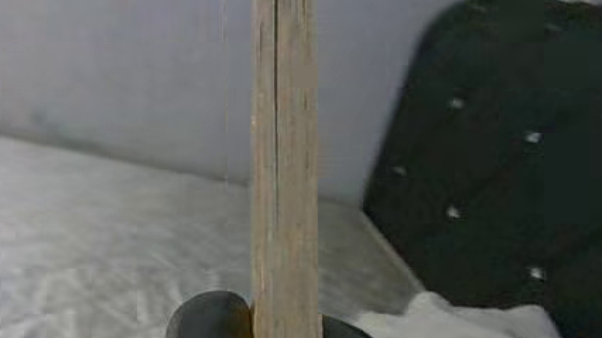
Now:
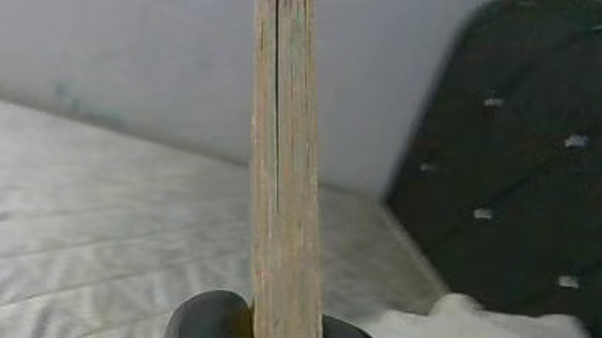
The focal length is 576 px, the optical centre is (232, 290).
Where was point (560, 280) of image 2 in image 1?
[528, 272]
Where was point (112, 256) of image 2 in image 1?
[94, 277]
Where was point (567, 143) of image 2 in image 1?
[527, 140]
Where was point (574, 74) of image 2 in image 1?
[529, 73]
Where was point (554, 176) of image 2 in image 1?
[517, 172]
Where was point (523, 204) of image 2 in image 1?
[491, 201]
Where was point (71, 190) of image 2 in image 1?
[52, 215]
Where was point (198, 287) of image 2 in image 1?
[179, 302]
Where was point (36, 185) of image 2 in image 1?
[17, 213]
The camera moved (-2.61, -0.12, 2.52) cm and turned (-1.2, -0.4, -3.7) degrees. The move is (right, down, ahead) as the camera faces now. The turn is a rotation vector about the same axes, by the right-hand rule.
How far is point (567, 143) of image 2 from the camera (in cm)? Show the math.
Match in image 1: (527, 140)
Lens distortion: small
Corrected for the turn = (527, 140) rotated by (1.2, 0.4, 3.7) degrees = (543, 146)
Parallax in x = 543 - 567 = -24 px
Pixels from centre = 543 - 232 = 311 px
Depth = (focal length × move right - pixels from centre × move ahead) / parallax = (576 × (-2.61) - 311 × 2.52) / (-24) = (-1503.36 - 783.72) / (-24) = -2287.08 / (-24) = 95.3 cm
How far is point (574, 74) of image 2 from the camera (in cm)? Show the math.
Match in image 1: (529, 73)
Lens distortion: small
Corrected for the turn = (529, 73) rotated by (1.2, 0.4, 3.7) degrees = (550, 78)
Parallax in x = 550 - 574 = -24 px
Pixels from centre = 550 - 232 = 318 px
Depth = (focal length × move right - pixels from centre × move ahead) / parallax = (576 × (-2.61) - 318 × 2.52) / (-24) = (-1503.36 - 801.36) / (-24) = -2304.72 / (-24) = 96.0 cm
